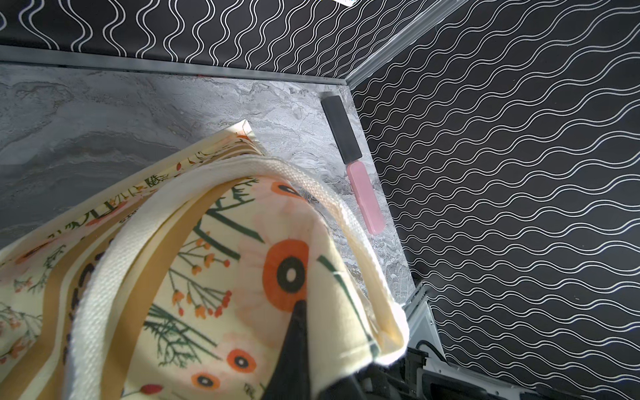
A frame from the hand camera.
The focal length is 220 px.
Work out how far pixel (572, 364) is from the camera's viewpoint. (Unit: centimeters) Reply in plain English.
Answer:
Pixel (572, 364) has a depth from the camera of 56.2 centimeters.
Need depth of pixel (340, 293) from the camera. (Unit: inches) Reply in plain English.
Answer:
The range from the camera to pixel (340, 293) is 3.1 inches.
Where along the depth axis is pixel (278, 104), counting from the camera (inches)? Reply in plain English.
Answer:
The estimated depth of pixel (278, 104) from the camera is 22.1 inches.
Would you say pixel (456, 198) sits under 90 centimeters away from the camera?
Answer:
yep
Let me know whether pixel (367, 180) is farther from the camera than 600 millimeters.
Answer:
yep
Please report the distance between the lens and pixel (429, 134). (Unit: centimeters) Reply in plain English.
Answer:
Seen from the camera, pixel (429, 134) lies at a depth of 68.8 centimeters.
